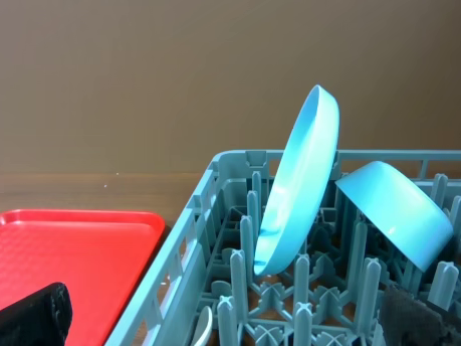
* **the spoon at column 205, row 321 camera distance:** 11.3in
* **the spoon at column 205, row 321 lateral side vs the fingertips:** Left
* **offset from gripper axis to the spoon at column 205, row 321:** 0.7in left, 6.4in down
